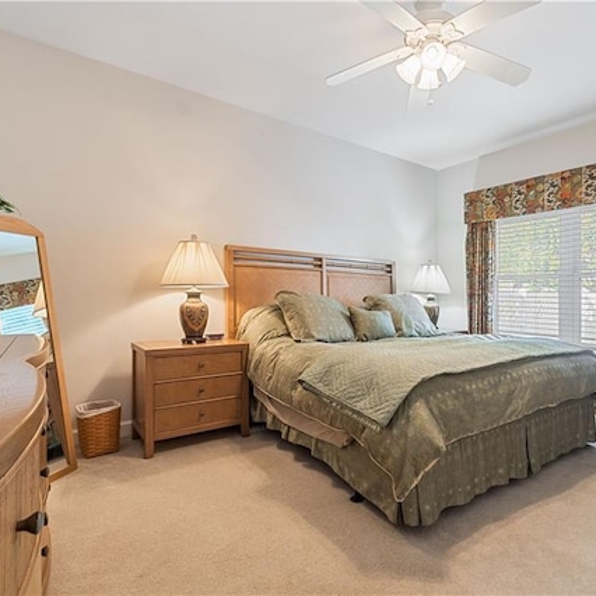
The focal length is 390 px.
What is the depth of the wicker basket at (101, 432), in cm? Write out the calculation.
Edge pixels: (98, 400), (98, 456)
Physical size ≈ 36.3 cm
Size in the image = 456 − 400 = 56 px
Depth = focal length × physical size ÷ size in the image = 390 × 36.3 ÷ 56 = 252.8 cm
